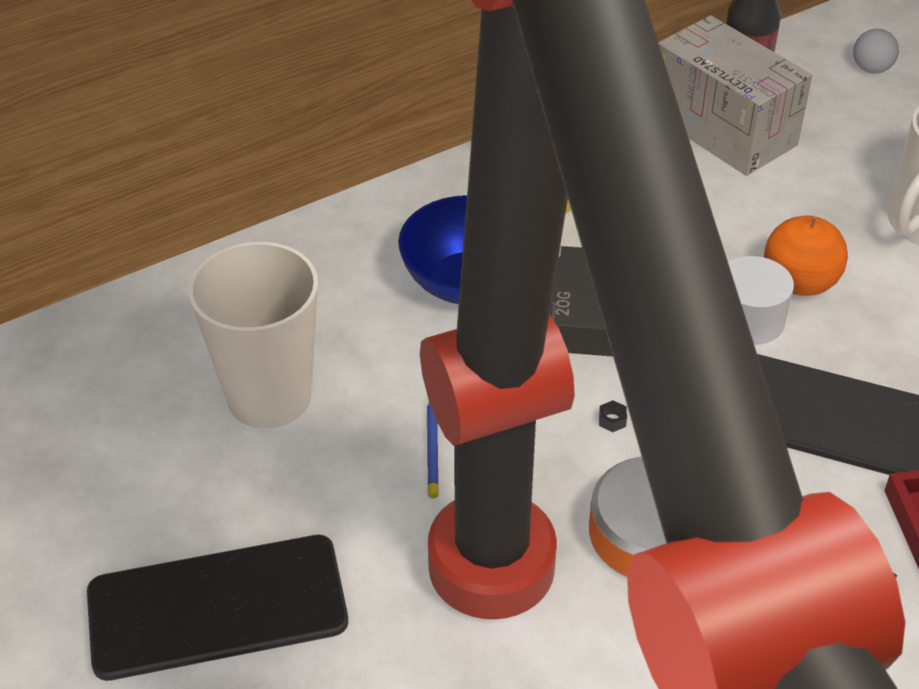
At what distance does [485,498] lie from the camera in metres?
0.856

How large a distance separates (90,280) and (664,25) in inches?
46.52

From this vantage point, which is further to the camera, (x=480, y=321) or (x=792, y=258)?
(x=792, y=258)

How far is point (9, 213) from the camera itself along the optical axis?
234.8cm

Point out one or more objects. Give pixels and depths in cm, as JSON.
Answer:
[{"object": "nut", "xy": [614, 410], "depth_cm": 103.8}, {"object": "pen", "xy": [432, 454], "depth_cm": 100.6}]

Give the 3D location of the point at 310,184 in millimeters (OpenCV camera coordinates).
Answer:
(-247, -266, 2398)

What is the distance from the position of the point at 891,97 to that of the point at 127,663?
83.8 centimetres

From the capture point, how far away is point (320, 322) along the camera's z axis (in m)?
1.107

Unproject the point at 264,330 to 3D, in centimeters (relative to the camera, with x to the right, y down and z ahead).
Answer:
(-12.7, -0.9, 94.5)

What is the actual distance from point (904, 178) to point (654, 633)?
0.758 m

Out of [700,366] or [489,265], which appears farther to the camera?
[489,265]

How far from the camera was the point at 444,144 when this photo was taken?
2.471 meters

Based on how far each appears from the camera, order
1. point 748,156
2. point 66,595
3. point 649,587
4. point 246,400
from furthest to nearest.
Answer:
point 748,156 > point 246,400 > point 66,595 > point 649,587

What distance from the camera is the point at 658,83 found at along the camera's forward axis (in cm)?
52.2

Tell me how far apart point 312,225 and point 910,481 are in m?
0.510

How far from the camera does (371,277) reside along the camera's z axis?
44.96 inches

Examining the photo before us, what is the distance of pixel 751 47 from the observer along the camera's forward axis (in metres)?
1.230

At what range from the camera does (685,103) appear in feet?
4.084
